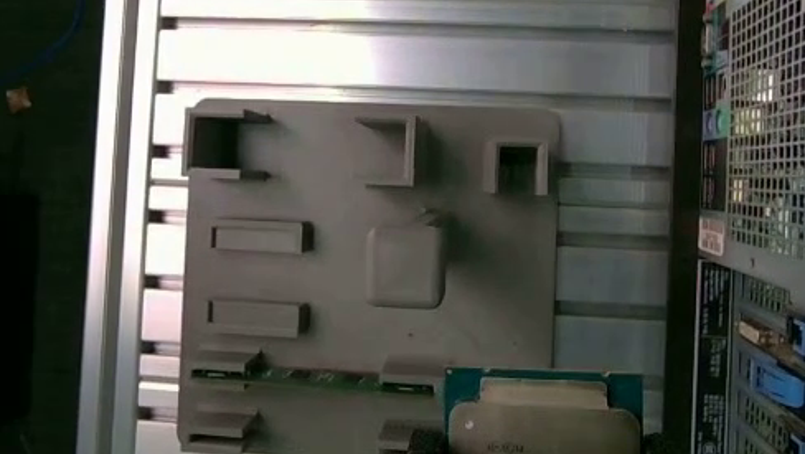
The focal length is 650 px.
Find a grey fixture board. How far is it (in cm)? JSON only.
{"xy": [370, 245], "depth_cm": 24.0}
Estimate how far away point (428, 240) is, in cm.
23.7
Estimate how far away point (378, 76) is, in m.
0.39
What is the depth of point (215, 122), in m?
0.37
